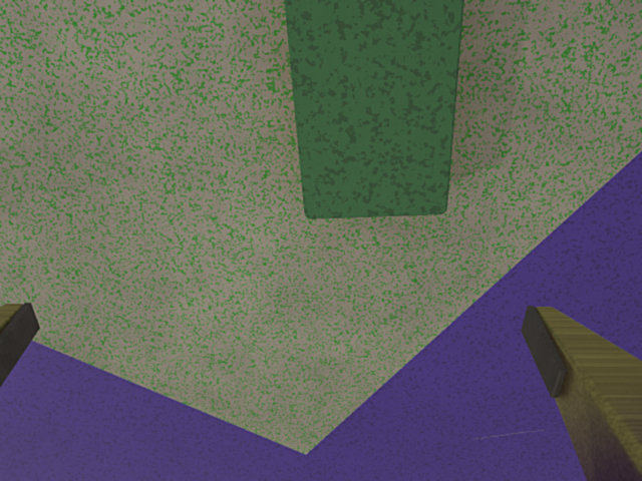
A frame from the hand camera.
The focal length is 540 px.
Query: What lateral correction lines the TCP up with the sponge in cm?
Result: right 3.0
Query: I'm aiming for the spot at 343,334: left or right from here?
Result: right
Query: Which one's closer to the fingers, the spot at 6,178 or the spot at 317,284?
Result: spot at 317,284
